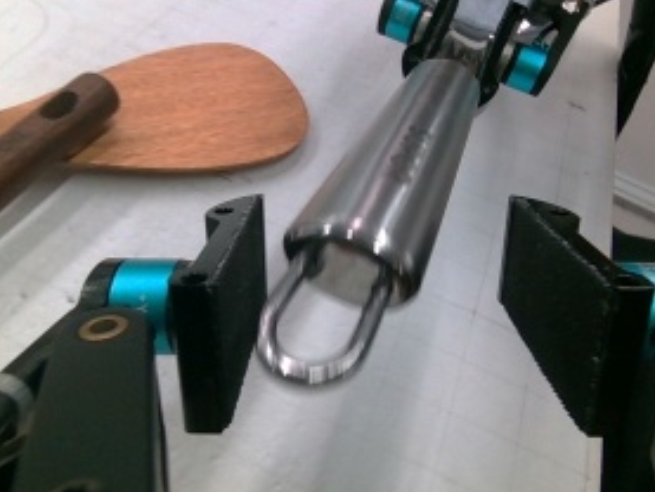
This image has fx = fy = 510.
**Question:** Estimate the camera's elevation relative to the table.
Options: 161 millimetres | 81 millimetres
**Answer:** 161 millimetres

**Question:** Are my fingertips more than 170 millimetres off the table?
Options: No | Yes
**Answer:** No

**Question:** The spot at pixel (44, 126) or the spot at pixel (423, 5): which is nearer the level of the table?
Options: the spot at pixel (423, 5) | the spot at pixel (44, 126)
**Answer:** the spot at pixel (44, 126)

